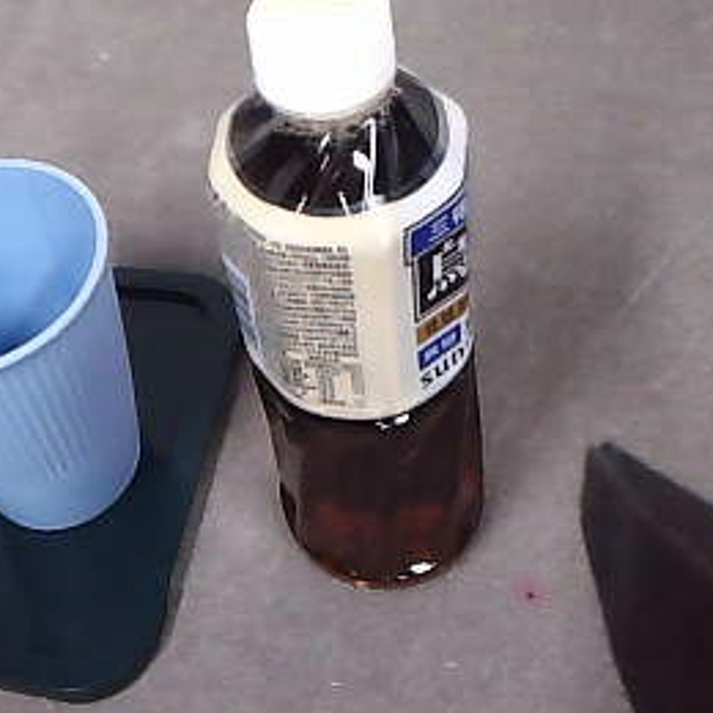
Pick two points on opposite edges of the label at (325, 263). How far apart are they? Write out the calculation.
True span ≈ 5.7 cm
Opposite edges: (227, 270), (467, 255)
Span in the image = sqrt((467 - 227)^2 + (270 - 255)^2) = 240 px
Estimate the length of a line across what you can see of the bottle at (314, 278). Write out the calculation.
True span ≈ 5.6 cm
Opposite edges: (227, 282), (466, 272)
Span in the image = sqrt((466 - 227)^2 + (282 - 272)^2) = 239 px
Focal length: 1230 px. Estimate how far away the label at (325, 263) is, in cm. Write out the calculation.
Distance = focal length * true span / span in the image = 1230 * 5.7 / 240 = 29.2 cm
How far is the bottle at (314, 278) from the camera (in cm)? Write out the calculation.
Distance = focal length * true span / span in the image = 1230 * 5.6 / 239 = 28.8 cm
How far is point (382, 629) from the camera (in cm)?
37.5
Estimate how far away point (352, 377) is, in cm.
30.1
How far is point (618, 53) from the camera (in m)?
0.523
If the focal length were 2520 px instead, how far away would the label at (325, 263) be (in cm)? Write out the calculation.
Distance = focal length * true span / span in the image = 2520 * 5.7 / 240 = 59.9 cm
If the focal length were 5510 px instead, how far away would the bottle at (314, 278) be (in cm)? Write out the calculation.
Distance = focal length * true span / span in the image = 5510 * 5.6 / 239 = 129.1 cm
